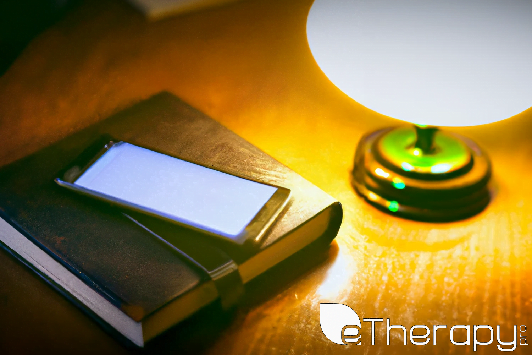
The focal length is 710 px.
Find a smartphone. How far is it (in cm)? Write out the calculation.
Location: (177, 191)
Endpoints: (69, 166), (278, 214)
Size in the image = √((278 - 69)² + (214 - 166)²) = 214 px
True size ≈ 13.7 cm
Distance from the camera = focal length × true size / size in the image = 710 × 13.7 / 214 = 45.5 cm
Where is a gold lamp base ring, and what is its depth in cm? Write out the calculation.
Location: (422, 174)
Endpoints: (355, 161), (487, 184)
Size in the image = √((487 - 355)² + (184 - 161)²) = 134 px
True size ≈ 9.5 cm
Distance from the camera = focal length × true size / size in the image = 710 × 9.5 / 134 = 50.3 cm
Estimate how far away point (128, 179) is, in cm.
46.1
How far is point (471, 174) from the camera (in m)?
0.50
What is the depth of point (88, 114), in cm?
59.6
